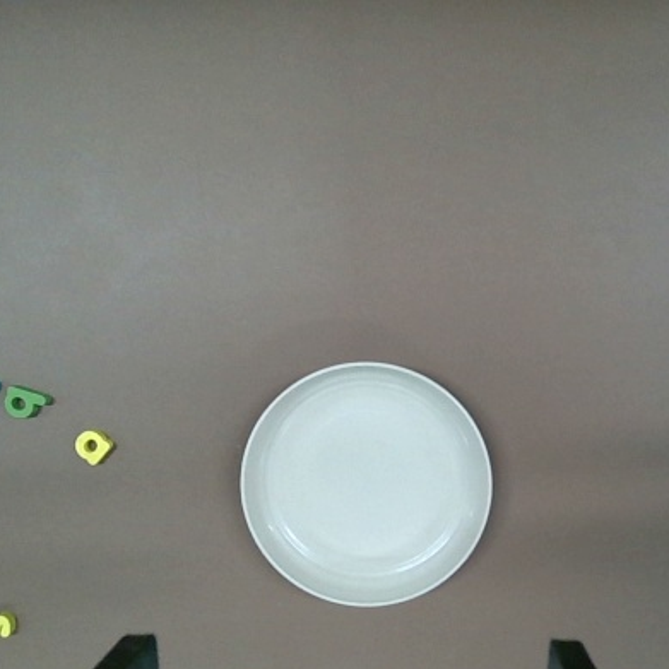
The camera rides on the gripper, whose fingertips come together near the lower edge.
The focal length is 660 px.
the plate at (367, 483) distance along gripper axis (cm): 37.6
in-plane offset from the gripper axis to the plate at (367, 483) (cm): left: 1.5, down: 4.1
